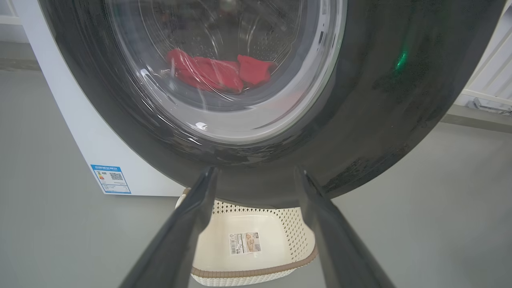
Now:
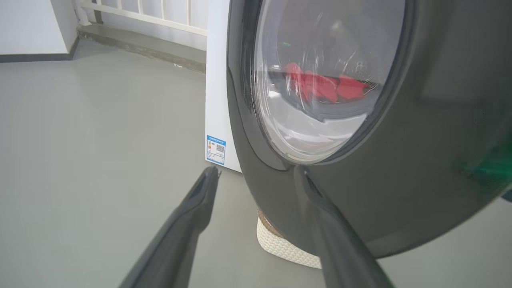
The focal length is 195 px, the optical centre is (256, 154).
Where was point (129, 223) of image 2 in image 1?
out of view
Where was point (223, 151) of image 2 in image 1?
[122, 178]
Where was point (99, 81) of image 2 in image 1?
out of view
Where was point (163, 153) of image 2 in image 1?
[41, 201]
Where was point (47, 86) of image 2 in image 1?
out of view
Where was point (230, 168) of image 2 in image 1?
[140, 194]
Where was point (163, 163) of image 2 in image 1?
[43, 215]
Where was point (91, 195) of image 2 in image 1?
out of view
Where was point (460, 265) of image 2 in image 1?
[391, 217]
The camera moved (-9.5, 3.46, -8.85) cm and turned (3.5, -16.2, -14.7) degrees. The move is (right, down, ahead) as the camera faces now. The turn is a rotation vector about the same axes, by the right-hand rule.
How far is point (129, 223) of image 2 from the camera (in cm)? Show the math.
Same point in image 1: out of view, so can't triangulate
Depth ≈ 53.9 cm
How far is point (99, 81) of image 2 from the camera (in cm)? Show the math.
Same point in image 1: out of view, so can't triangulate
Depth ≈ 110.1 cm
